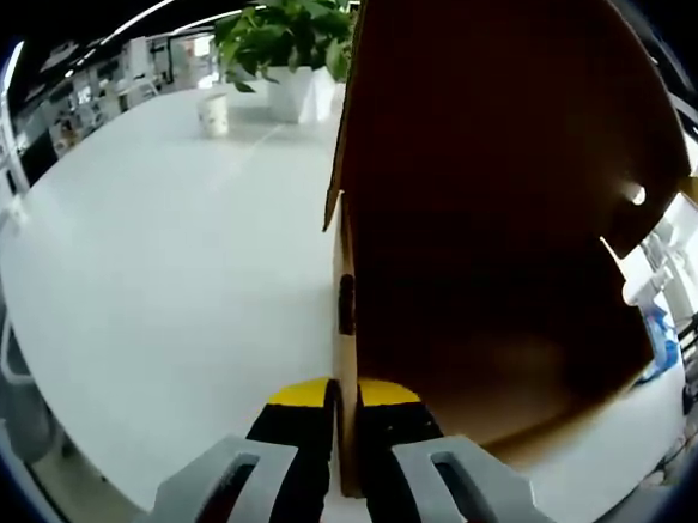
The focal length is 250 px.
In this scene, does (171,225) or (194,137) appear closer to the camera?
(171,225)

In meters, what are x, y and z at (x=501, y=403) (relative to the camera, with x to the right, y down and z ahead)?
(0.119, 0.109, 0.148)

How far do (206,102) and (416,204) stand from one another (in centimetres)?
45.2

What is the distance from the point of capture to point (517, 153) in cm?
13.4

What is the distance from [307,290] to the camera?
208mm

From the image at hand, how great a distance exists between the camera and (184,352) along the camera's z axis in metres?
0.157

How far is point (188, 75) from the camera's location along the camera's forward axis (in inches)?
136.52

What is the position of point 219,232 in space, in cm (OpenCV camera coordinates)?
(-13.6, -3.1, 24.1)

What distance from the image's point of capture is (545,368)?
167mm

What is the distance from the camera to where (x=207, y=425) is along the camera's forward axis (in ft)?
0.411

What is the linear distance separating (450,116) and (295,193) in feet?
0.696

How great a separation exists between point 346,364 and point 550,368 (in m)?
0.216

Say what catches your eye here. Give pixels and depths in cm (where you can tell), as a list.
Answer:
- small white cup (211, 113): 36.8 cm
- brown cardboard shoe box (492, 388): 15.6 cm
- potted plant (289, 29)
- white table (169, 256): 21.4 cm

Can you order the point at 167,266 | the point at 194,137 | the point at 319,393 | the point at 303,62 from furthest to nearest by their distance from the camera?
the point at 194,137 > the point at 303,62 > the point at 167,266 > the point at 319,393

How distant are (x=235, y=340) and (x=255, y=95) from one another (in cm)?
80.1

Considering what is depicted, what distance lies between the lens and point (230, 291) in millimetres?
198

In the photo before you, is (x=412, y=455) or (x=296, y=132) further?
(x=296, y=132)

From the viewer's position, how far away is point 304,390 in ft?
0.289
